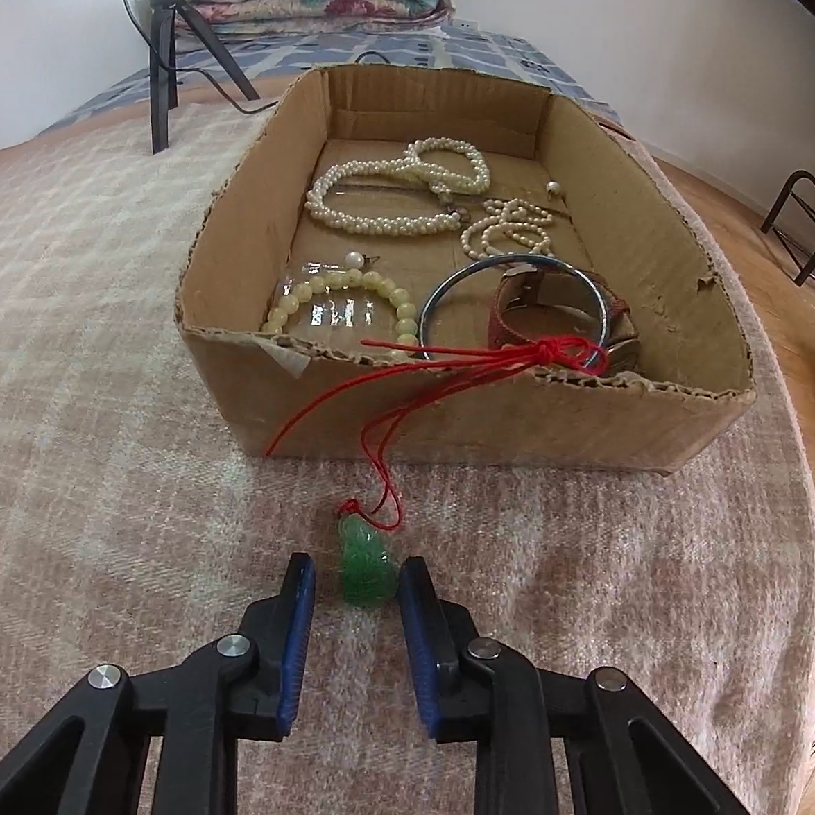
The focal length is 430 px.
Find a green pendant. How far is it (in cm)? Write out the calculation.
Location: (367, 567)
Edge pixels: (366, 521), (371, 606)
Size in pixels = sqrt((371 - 366)^2 + (606 - 521)^2) = 85 px
True size ≈ 2.6 cm
Distance = focal length * true size / size in pixels = 430 * 2.6 / 85 = 13.2 cm
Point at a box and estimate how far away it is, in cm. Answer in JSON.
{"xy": [653, 419], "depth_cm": 8.8}
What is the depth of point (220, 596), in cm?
12.3
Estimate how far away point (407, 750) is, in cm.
10.1
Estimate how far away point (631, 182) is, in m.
0.142
